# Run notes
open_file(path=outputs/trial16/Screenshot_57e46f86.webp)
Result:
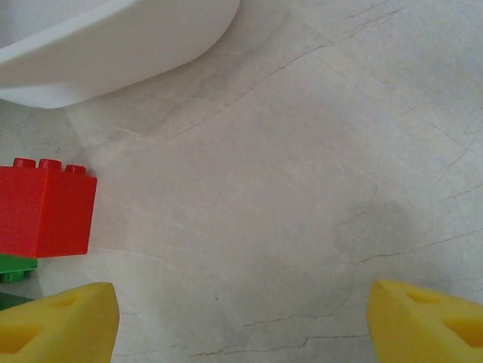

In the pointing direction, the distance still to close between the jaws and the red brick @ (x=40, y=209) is six centimetres.
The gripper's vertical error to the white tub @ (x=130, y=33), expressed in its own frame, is six centimetres up.
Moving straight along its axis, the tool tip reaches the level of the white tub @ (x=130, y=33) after seven centimetres.
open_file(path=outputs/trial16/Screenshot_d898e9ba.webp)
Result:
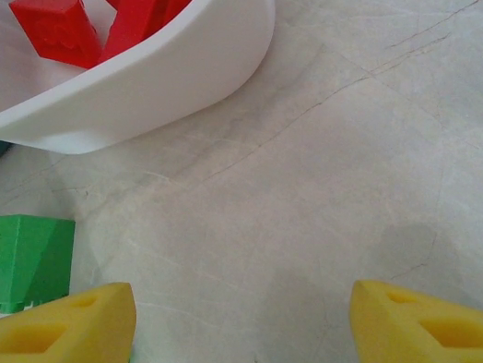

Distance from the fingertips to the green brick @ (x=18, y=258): twelve centimetres.
